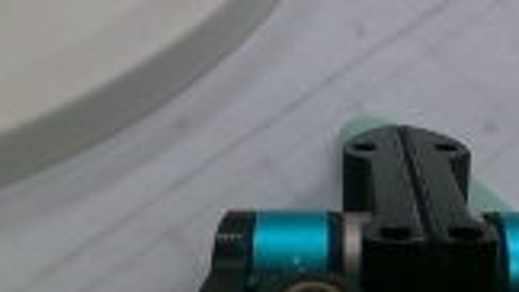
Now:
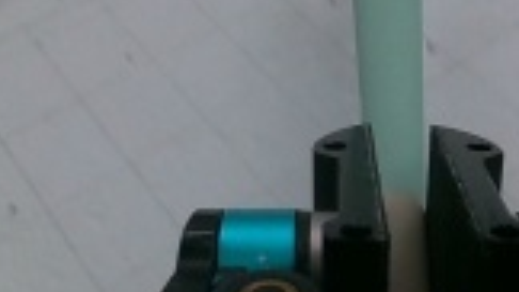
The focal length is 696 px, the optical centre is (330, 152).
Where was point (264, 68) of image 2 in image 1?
out of view
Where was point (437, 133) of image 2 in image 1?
on the gripper
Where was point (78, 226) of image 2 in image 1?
out of view
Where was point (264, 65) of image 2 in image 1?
out of view
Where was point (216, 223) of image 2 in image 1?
on the gripper
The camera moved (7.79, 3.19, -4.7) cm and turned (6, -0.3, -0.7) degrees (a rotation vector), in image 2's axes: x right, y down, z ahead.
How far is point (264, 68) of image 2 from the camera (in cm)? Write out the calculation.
Match in image 1: out of view, so can't triangulate
Depth by eye ≈ 17.0 cm
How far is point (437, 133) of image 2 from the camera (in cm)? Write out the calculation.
Match in image 1: it moves with the camera, so can't triangulate
Depth by eye ≈ 10.9 cm
